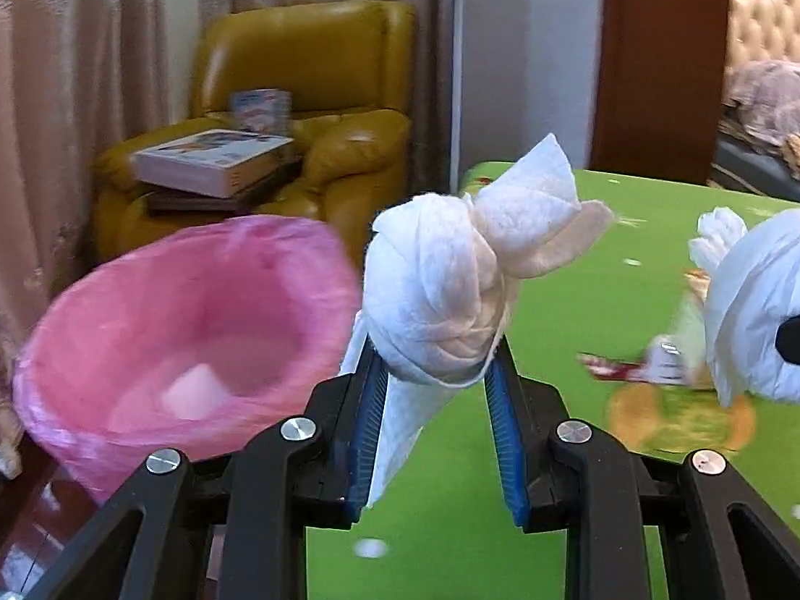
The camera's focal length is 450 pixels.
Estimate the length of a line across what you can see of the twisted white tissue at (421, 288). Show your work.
Physical span ≈ 4.0 cm
Endpoints: (369, 244), (495, 349)
Span in pixels = sqrt((495 - 369)^2 + (349 - 244)^2) = 164 px
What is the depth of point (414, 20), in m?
1.536
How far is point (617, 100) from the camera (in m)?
0.763
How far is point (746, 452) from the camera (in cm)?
19.1
